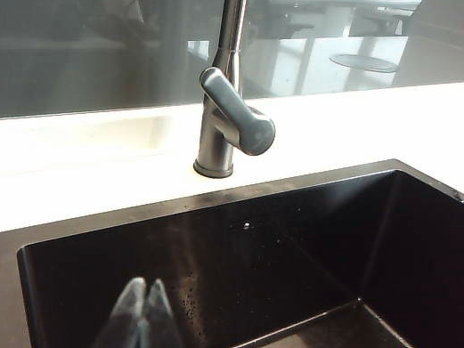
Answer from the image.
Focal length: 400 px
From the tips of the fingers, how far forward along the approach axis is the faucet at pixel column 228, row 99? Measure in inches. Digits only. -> 10.3
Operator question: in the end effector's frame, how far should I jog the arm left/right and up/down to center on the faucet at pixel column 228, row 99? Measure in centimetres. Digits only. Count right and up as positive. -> (+4.3, -6.4)
